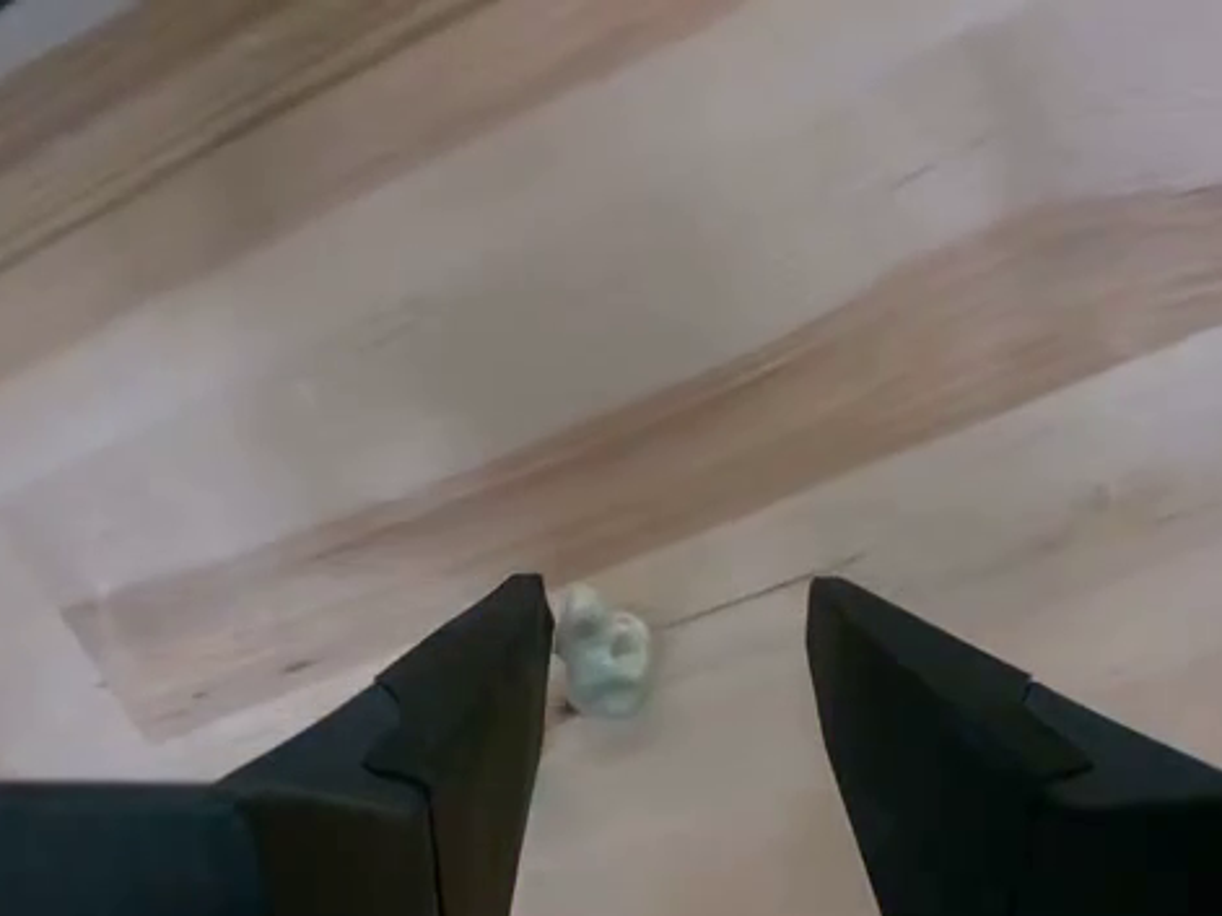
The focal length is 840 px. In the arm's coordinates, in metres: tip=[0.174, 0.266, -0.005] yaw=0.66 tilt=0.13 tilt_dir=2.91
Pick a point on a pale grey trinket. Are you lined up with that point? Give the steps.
Pale grey trinket: pixel (608, 652)
Where the gripper would land: (690, 615)
Error right in the picture: about -0.011 m
Error up in the picture: about -0.006 m
Picture right, in the arm's axes = (cos(yaw), sin(yaw)) = (cos(0.66), sin(0.66)) = (0.790, 0.613)
Picture up, in the arm's axes = (-sin(yaw), cos(yaw)) = (-0.613, 0.790)
Move = error right * picture right + error up * picture up = -0.011 * (0.790, 0.613) + (-0.006) * (-0.613, 0.790) = (-0.005, -0.011) m
Target = tip + move = (0.174, 0.266) + (-0.005, -0.011) = (0.169, 0.255) m
Length of the move = sqrt((-0.005)^2 + (-0.011)^2) = 0.012 m
Lined up (within 0.02 m)? 0.012 < 0.02, so yes
